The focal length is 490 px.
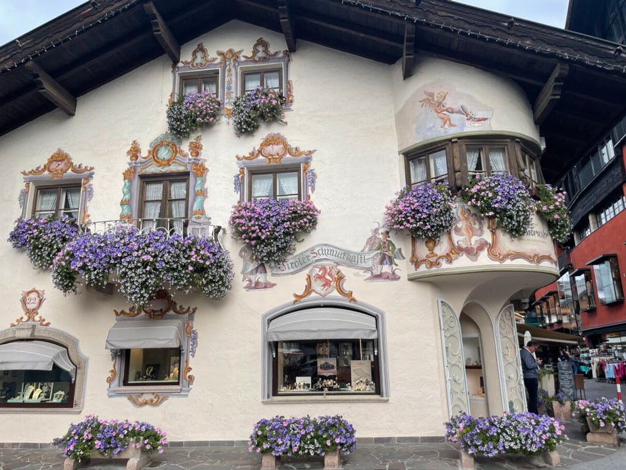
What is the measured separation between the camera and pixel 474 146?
937cm

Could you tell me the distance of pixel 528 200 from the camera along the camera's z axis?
8.94 m

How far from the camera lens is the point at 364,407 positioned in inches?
350

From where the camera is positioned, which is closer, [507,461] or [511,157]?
[507,461]

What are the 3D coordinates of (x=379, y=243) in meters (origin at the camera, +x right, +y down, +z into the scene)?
(1.29, 0.17, 9.59)

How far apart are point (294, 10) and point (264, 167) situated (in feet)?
11.0

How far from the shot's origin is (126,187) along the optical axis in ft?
34.9

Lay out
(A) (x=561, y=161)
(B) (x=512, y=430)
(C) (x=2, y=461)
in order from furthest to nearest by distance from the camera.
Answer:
(A) (x=561, y=161) → (C) (x=2, y=461) → (B) (x=512, y=430)

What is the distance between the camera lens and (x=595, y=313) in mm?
28641

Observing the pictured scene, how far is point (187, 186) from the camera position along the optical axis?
10602 millimetres

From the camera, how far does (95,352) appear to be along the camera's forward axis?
985 centimetres

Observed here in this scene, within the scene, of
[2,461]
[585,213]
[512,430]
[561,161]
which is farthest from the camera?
[585,213]

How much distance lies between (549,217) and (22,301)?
10.7 meters

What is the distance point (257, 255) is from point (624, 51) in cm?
744

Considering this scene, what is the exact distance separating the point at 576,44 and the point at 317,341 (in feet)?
23.3

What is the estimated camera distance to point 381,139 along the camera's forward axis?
400 inches

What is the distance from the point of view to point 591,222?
91.9 ft

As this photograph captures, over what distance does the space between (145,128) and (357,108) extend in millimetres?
4744

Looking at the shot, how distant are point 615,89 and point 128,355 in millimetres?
10553

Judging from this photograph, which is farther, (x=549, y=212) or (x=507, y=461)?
(x=549, y=212)

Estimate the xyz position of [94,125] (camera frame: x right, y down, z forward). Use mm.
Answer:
(-5022, -2515, 11305)

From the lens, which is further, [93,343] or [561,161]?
[561,161]

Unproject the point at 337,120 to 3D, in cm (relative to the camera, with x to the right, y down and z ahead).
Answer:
(52, -242, 1043)
